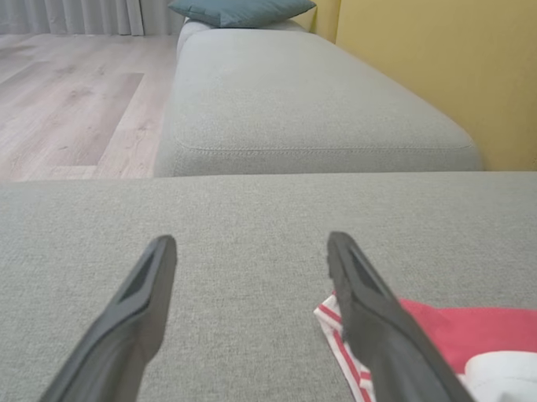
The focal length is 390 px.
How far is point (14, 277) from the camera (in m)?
0.28
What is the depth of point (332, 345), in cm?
23.3
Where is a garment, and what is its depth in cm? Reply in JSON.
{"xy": [532, 322], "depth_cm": 23.3}
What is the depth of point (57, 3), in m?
3.21
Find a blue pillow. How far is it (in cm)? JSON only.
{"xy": [241, 4], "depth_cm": 154.0}
